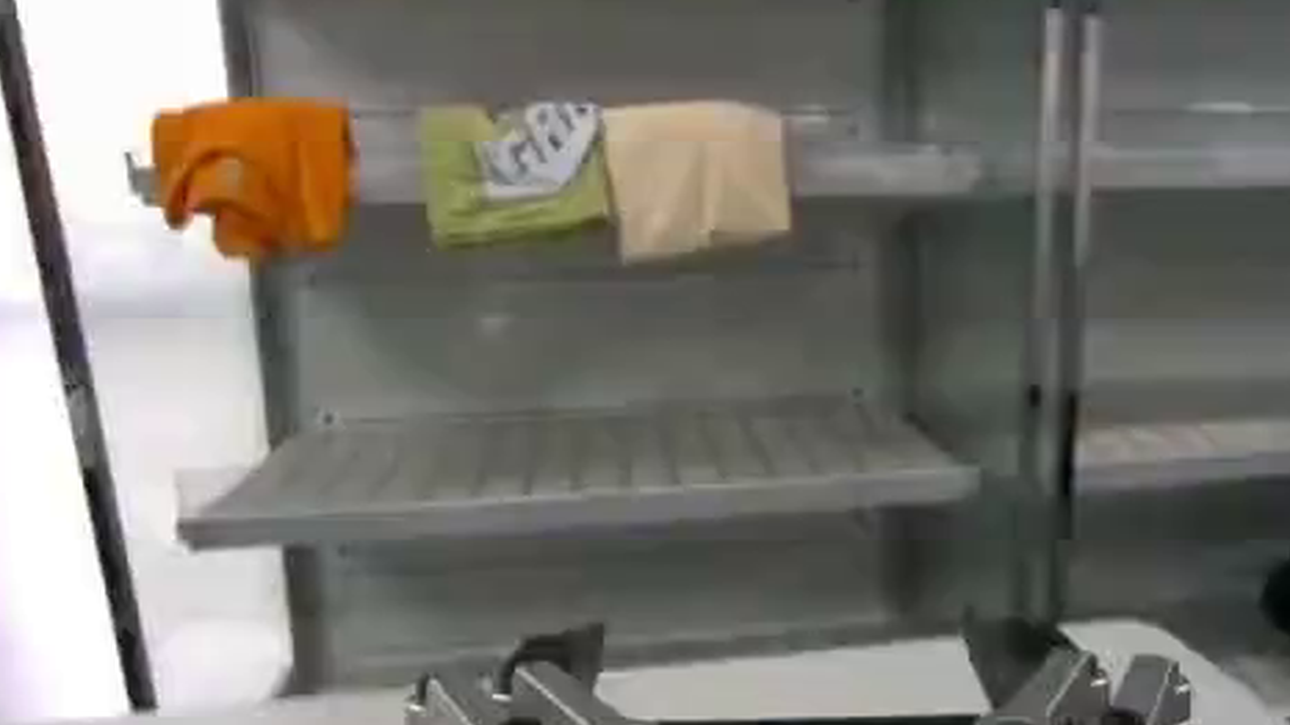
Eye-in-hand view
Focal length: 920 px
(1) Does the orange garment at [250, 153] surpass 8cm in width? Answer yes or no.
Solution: Yes
